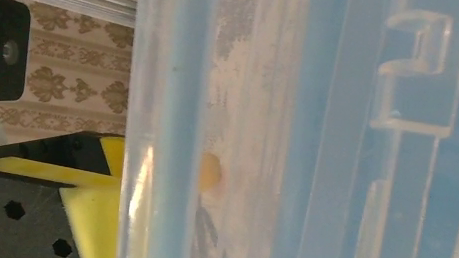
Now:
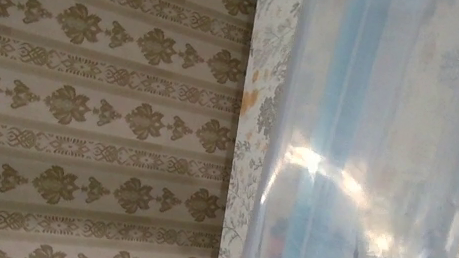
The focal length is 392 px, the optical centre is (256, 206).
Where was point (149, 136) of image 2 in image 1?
hidden
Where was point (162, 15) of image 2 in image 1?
[48, 53]
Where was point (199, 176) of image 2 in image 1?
hidden
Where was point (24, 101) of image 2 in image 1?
out of view
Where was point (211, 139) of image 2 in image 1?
hidden
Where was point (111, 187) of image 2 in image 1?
hidden
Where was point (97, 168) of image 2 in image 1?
out of view
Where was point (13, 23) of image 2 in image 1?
out of view
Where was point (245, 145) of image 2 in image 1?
hidden
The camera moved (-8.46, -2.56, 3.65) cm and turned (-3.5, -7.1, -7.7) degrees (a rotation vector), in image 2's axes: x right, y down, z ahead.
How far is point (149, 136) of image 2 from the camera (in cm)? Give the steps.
Match in image 1: hidden, so can't triangulate
Depth by eye ≈ 74.0 cm
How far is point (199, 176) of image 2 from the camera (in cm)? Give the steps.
Match in image 1: hidden, so can't triangulate
Depth by eye ≈ 78.9 cm
